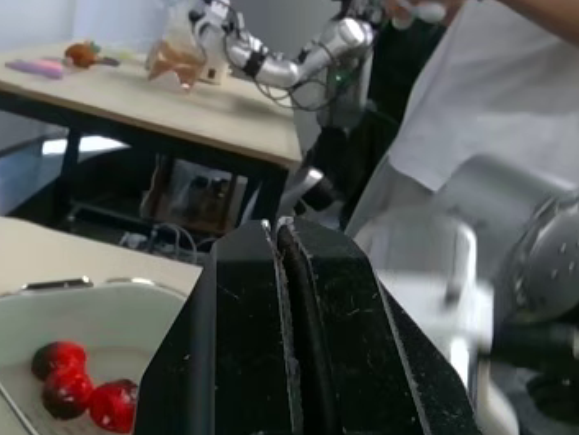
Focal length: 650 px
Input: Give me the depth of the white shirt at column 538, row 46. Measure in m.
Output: 0.951
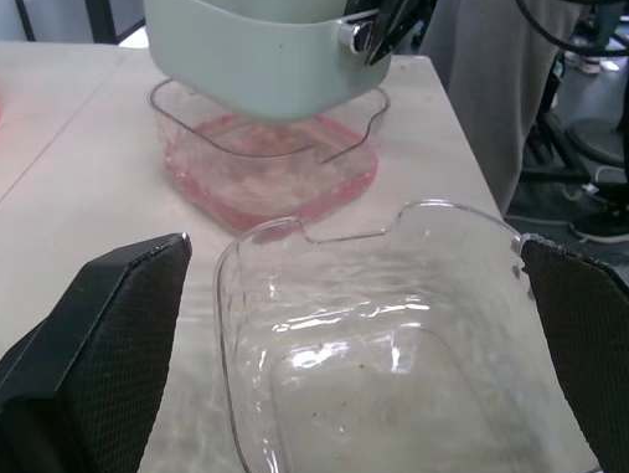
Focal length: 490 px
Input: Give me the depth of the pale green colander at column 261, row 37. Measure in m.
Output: 0.268
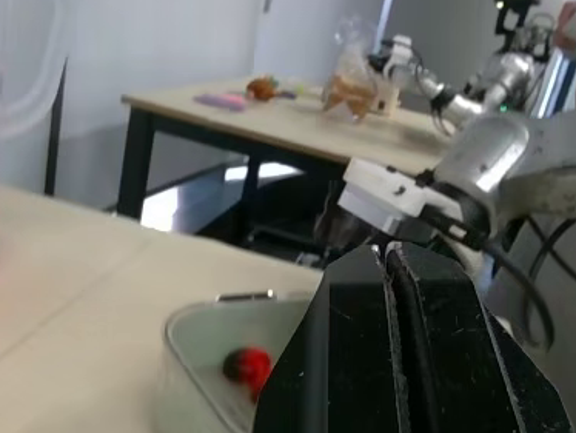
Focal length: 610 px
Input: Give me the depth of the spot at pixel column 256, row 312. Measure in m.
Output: 0.405
